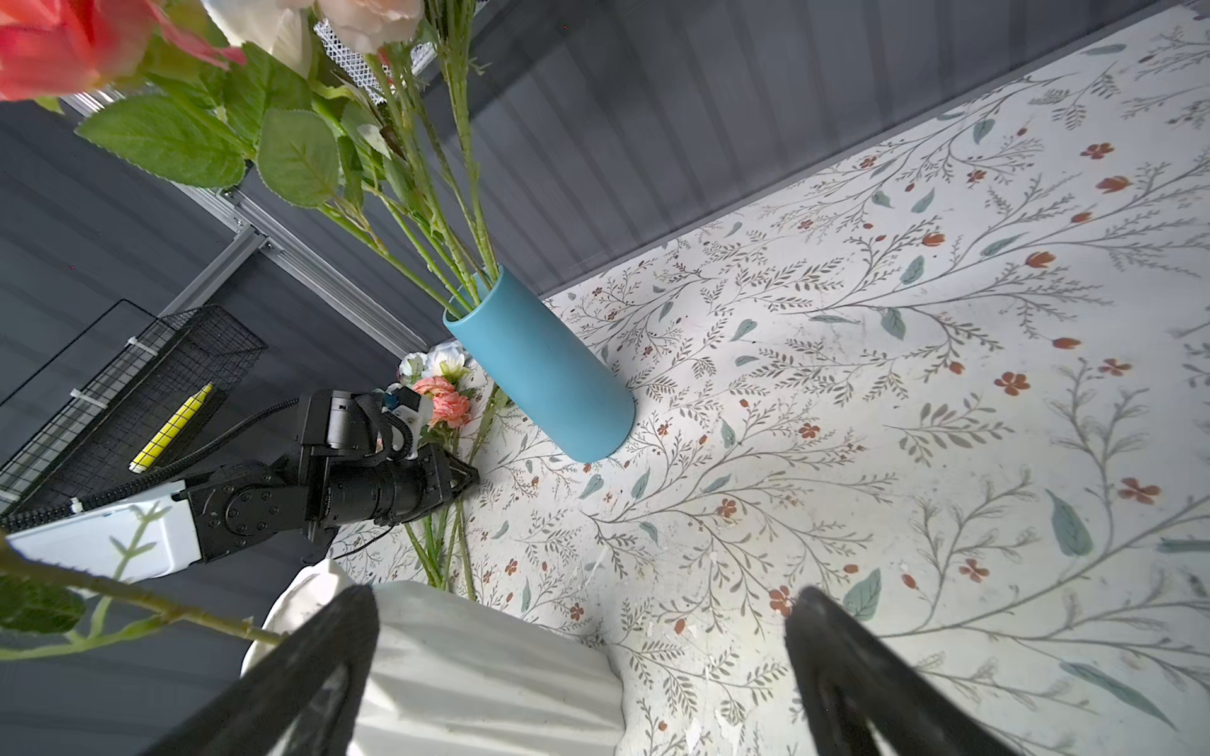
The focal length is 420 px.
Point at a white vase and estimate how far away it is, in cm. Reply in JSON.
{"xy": [476, 683], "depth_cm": 22.6}
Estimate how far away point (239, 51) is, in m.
0.16
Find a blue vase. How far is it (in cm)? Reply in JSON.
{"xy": [564, 389], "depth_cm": 40.2}
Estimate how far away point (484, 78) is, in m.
0.55
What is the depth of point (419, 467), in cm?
48.1
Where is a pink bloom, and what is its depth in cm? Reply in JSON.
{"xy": [451, 405], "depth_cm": 66.8}
